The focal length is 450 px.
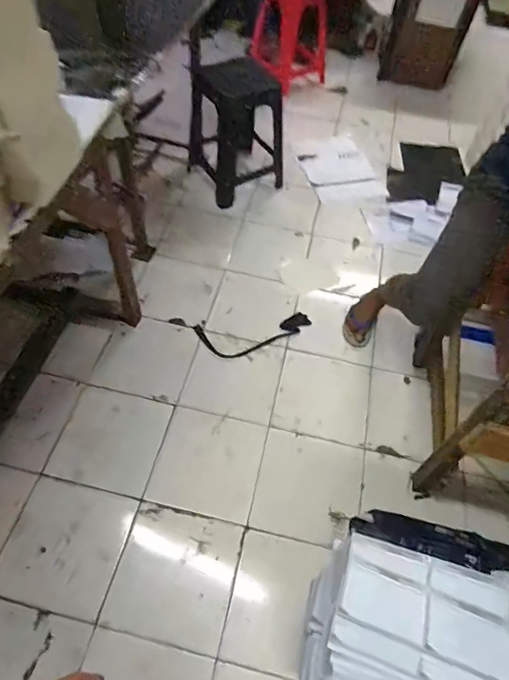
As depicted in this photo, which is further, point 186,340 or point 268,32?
point 268,32

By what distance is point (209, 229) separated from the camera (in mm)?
1633

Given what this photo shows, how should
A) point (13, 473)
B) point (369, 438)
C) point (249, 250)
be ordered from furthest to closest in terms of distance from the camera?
point (249, 250) → point (369, 438) → point (13, 473)

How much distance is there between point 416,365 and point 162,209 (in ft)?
3.393

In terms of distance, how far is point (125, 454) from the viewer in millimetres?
1250

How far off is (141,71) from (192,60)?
0.586 m

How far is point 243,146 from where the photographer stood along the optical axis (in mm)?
1668

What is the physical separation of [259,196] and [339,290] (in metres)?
0.501

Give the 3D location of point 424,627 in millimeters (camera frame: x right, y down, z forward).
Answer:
(291, 491, 764)

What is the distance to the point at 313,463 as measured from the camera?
128.6cm

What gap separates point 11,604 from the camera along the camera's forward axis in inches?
40.08

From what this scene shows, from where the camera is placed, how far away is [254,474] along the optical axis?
1.261m

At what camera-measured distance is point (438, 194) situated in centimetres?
181.0

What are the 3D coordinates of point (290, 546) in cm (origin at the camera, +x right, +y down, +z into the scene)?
(9.4, 53.4, 115.5)

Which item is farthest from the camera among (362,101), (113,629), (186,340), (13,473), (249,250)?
(362,101)

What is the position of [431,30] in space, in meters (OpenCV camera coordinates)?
(0.769, -1.341, 1.940)

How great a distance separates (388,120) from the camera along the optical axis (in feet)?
6.559

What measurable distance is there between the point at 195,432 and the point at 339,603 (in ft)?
2.064

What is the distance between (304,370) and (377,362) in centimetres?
24.1

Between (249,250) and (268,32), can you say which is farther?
(268,32)

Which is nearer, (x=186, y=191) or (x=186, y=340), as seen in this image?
(x=186, y=340)

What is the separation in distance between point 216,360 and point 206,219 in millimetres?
560

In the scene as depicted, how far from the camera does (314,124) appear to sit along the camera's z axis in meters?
1.942
